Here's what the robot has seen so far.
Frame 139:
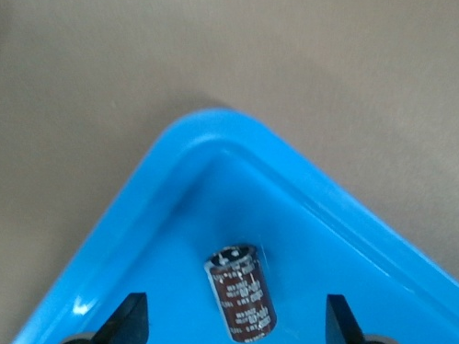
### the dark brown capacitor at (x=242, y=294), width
Looks like 1.1 in.

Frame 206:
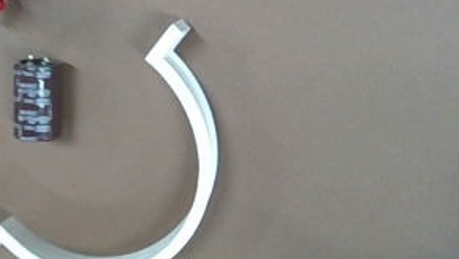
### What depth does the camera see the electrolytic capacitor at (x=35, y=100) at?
Depth: 14.4 in.

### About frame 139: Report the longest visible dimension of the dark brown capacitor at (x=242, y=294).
Estimated 2.1 in.

